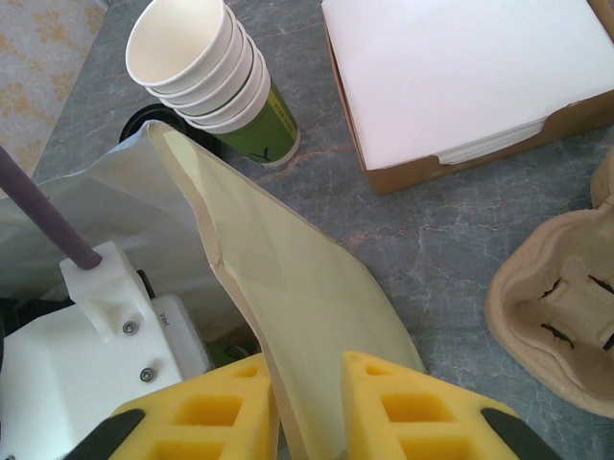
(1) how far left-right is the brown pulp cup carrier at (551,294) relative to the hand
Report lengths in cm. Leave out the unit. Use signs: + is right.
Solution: 16.5
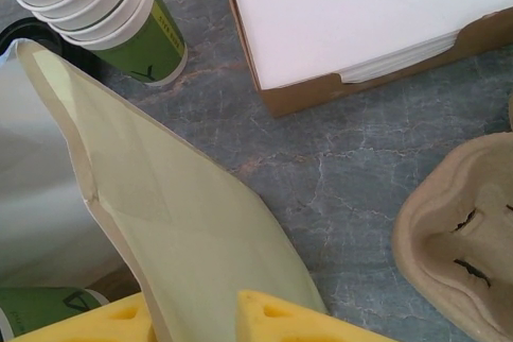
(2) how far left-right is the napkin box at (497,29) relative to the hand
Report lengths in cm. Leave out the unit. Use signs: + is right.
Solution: 20.7
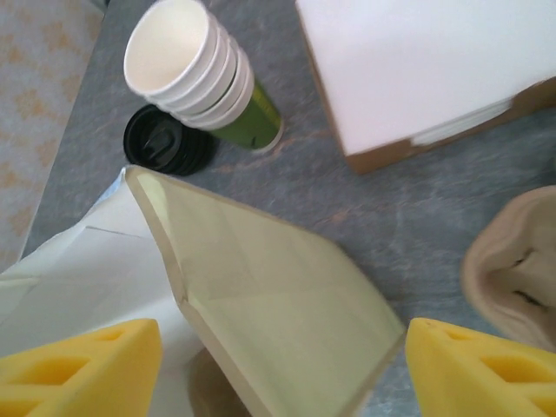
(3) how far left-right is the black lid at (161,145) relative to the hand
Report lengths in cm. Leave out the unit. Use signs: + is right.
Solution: -15.4
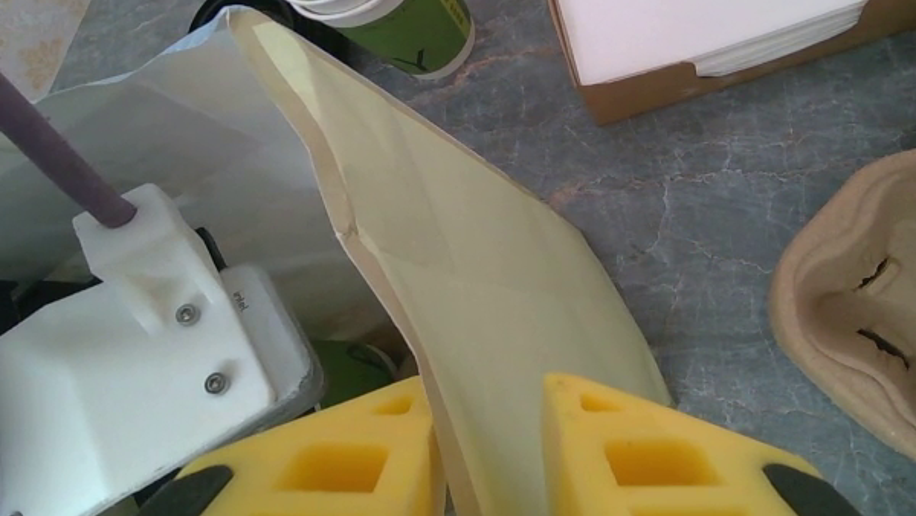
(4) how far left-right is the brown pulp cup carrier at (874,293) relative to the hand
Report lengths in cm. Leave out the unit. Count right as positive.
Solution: 16.5
